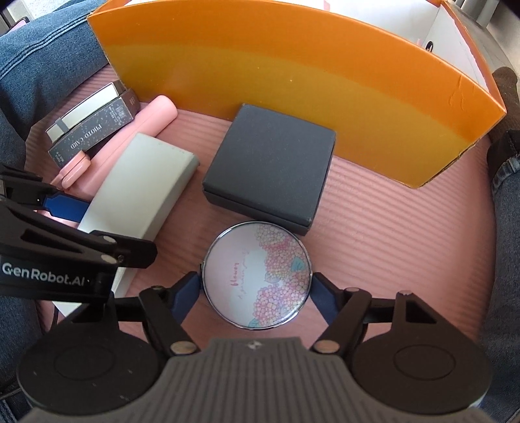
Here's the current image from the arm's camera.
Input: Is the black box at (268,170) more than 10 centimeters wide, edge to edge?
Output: No
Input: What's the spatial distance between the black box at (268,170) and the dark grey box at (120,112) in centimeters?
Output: 13.1 centimeters
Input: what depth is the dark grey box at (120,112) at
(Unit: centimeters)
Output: 16.1 centimeters
